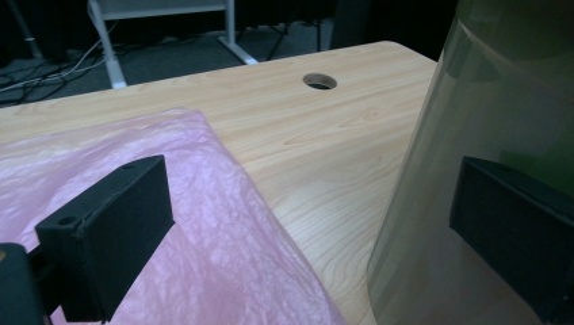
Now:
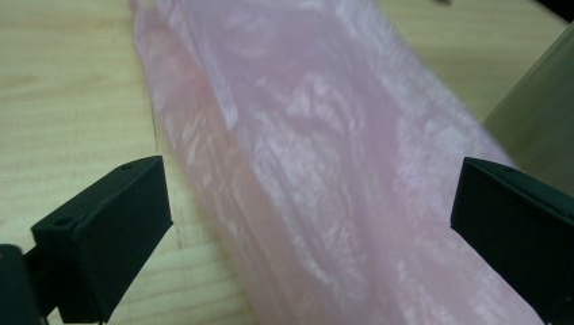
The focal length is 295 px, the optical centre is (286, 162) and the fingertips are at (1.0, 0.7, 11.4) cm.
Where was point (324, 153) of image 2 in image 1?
out of view
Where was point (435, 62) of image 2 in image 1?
[312, 179]
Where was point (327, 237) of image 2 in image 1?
out of view
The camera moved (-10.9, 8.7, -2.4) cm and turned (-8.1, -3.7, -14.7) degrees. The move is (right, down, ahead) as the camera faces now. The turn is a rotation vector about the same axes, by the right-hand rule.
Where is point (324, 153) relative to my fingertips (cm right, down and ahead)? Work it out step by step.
Match in image 1: out of view, so can't triangulate
Estimated depth ≈ 18.9 cm
Right of the camera = (x - centre x) × depth / focal length = (324 - 286) × 18.9 / 295 = 2.4 cm
Down from the camera = (y - centre y) × depth / focal length = (153 - 162) × 18.9 / 295 = -0.6 cm
From the fingertips = (right, down, depth) - fingertips = (2.4, -0.6, 18.9) - (1.0, 0.7, 11.4) = (1.4, -1.3, 7.5) cm
Between the fingers? no
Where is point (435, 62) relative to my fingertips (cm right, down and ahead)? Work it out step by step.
Match in image 1: (312, 179)
Lens distortion: small
Without the rotation = (312, 179) rotated by (8.1, 3.7, 14.7) degrees = (331, 146)
Shift in x = 331 - 435 = -104 px
Pixels from centre = 331 - 286 = 45 px
Depth = (focal length × move right - pixels from centre × move ahead) / shift = (295 × (-10.9) - 45 × (-2.4)) / (-104) = (-3215.5 - (-108)) / (-104) = -3107.5 / (-104) = 29.9 cm
Right of the camera = (x - centre x) × depth / focal length = (435 - 286) × 29.9 / 295 = 15.1 cm
Down from the camera = (y - centre y) × depth / focal length = (62 - 162) × 29.9 / 295 = -10.1 cm
From the fingertips = (right, down, depth) - fingertips = (15.1, -10.1, 29.9) - (1.0, 0.7, 11.4) = (14.1, -10.8, 18.5) cm
Between the fingers? no
